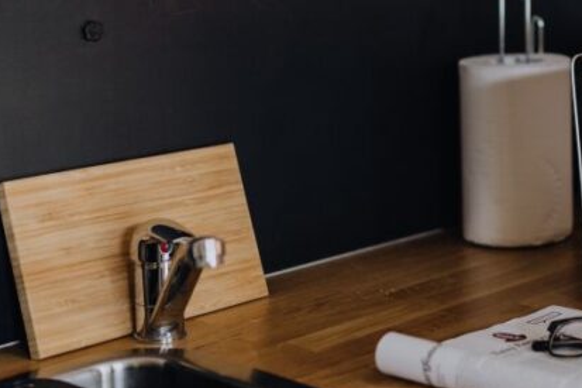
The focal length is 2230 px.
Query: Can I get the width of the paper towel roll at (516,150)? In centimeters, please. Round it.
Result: I'd say 10 centimeters.
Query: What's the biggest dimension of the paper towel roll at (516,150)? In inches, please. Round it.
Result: I make the paper towel roll at (516,150) about 7 inches.
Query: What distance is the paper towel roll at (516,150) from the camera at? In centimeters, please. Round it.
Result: It's roughly 211 centimeters from the lens.
